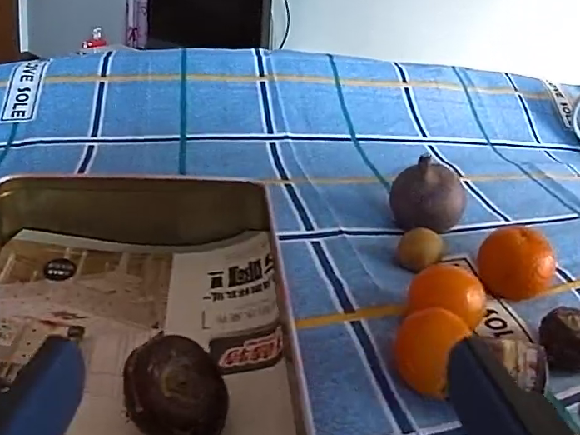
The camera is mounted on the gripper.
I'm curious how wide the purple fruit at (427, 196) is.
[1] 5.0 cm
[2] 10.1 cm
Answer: [1]
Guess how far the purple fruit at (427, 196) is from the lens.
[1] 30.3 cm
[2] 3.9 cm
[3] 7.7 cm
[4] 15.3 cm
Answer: [1]
